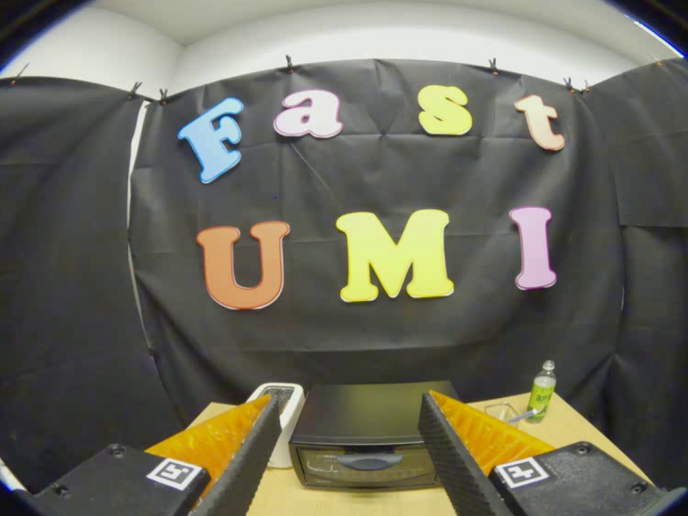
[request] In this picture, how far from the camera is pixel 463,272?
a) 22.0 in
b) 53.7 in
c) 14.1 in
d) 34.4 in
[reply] d) 34.4 in
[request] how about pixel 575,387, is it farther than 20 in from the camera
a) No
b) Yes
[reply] b) Yes
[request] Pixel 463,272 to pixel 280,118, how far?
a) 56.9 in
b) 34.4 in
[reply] b) 34.4 in
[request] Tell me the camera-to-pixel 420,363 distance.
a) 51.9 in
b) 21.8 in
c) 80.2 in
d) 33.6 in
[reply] d) 33.6 in
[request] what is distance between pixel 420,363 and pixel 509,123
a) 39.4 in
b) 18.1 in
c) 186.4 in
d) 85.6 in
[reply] a) 39.4 in
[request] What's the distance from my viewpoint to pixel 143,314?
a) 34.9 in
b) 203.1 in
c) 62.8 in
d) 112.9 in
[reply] a) 34.9 in
